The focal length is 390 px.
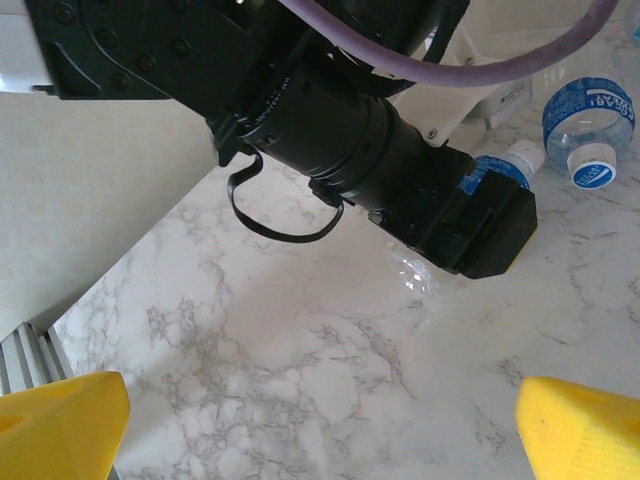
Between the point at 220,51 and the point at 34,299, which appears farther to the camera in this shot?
the point at 34,299

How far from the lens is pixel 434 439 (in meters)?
0.261

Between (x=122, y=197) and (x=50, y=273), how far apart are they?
16.3 centimetres

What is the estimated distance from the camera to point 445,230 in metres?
0.226

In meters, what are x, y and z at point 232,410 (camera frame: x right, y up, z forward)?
(-0.077, -0.147, 0.345)

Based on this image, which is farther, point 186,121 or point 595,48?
point 186,121

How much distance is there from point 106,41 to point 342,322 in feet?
0.914

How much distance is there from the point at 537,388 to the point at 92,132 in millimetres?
683

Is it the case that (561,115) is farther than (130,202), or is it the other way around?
(130,202)

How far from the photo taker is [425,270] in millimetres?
345

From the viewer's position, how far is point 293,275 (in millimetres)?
420

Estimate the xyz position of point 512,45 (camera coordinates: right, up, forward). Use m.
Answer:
(0.254, 0.261, 0.514)

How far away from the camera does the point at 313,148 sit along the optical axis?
0.185 m

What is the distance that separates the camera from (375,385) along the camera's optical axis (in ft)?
0.993

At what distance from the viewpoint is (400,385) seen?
294mm

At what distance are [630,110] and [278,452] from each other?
38.2 centimetres

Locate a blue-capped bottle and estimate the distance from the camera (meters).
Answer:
(589,110), 0.303 meters

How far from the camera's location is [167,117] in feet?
2.201
